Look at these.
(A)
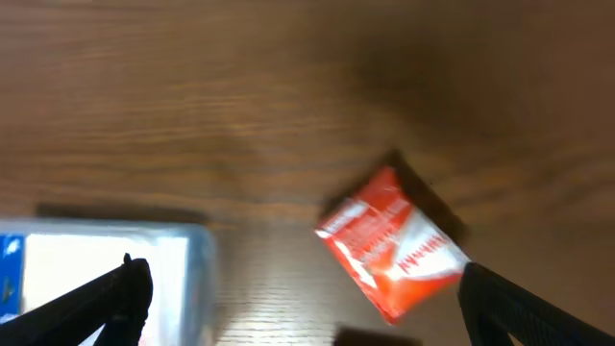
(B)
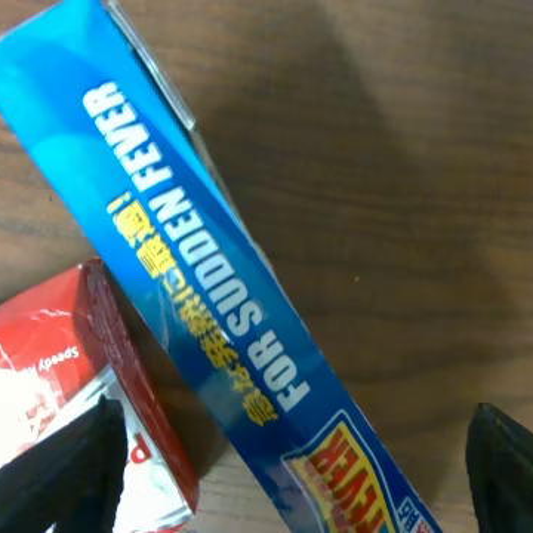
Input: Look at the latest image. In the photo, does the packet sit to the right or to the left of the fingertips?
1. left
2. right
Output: 1
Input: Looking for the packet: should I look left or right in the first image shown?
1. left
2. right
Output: 2
